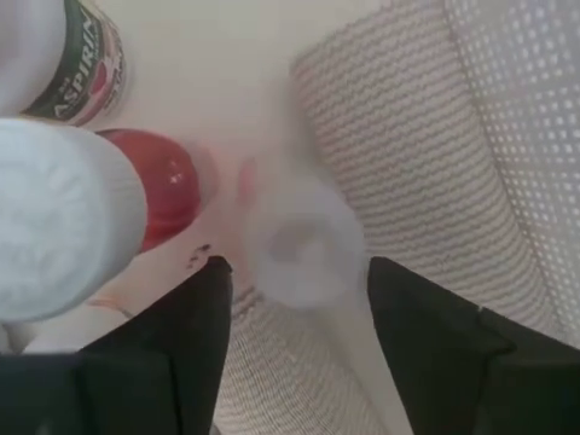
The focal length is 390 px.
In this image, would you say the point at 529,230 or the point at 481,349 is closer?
the point at 481,349

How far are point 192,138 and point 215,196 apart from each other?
0.024 meters

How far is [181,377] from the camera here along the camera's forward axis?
0.068 meters

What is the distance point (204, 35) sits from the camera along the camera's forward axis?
141 millimetres

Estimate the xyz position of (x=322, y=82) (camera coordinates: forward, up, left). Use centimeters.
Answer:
(12.3, 4.2, -1.0)

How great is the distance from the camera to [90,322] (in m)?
0.133

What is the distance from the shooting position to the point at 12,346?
0.466 feet

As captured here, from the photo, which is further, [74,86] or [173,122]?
[173,122]

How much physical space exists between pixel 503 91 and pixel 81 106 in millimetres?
128

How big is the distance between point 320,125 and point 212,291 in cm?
6.8

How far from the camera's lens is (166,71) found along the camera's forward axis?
0.141 metres

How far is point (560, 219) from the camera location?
0.402ft

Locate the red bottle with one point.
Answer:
(155, 187)

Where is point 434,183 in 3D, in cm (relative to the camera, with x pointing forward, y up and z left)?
(12.5, 1.1, -4.4)

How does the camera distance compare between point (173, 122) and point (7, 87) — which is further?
point (173, 122)

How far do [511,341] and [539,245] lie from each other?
76mm

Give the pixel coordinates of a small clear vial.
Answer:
(295, 256)

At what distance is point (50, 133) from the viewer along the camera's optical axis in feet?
0.147

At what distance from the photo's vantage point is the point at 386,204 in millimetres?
130
